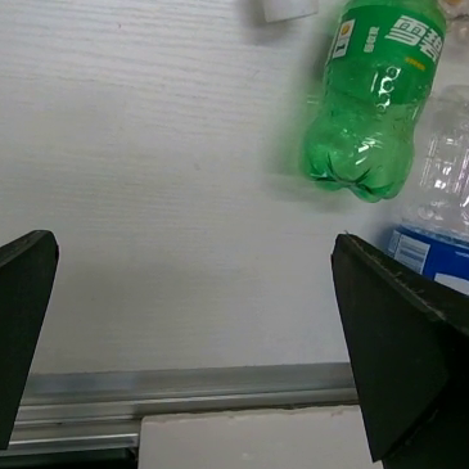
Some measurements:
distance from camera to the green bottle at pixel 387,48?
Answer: The green bottle at pixel 387,48 sits 0.264 m from the camera.
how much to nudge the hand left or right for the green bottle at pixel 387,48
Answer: The off-center distance of the green bottle at pixel 387,48 from the gripper centerline is 0.097 m to the right.
